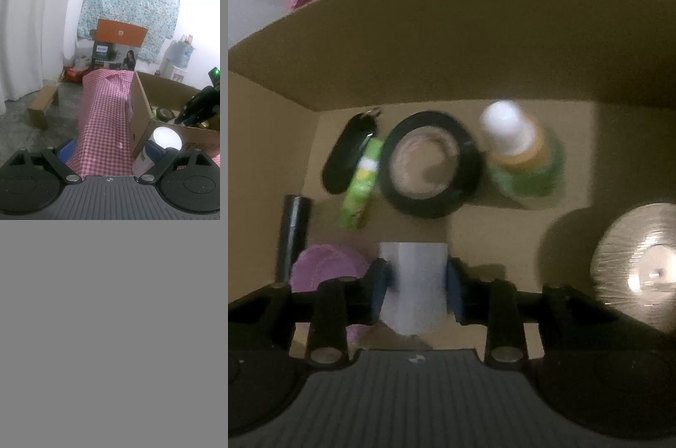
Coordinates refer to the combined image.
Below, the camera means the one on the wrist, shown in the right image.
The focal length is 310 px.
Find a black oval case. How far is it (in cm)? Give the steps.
Position in the image: (347, 154)
Endpoints: (327, 192), (370, 112)
Span in the image = sqrt((370 - 327)**2 + (192 - 112)**2) = 91 px
Actual span ~ 7.1 cm
Distance = focal length * actual span / span in the image = 310 * 7.1 / 91 = 24.2 cm
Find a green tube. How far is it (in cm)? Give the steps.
Position in the image: (362, 187)
Endpoints: (346, 226), (380, 139)
Span in the image = sqrt((380 - 346)**2 + (226 - 139)**2) = 93 px
Actual span ~ 6.9 cm
Distance = focal length * actual span / span in the image = 310 * 6.9 / 93 = 23.0 cm
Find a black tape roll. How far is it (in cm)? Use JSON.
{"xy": [432, 170], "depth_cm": 19.5}
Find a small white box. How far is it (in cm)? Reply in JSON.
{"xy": [414, 284], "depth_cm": 12.5}
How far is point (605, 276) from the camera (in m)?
0.111
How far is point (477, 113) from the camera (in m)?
0.197
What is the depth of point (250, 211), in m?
0.222
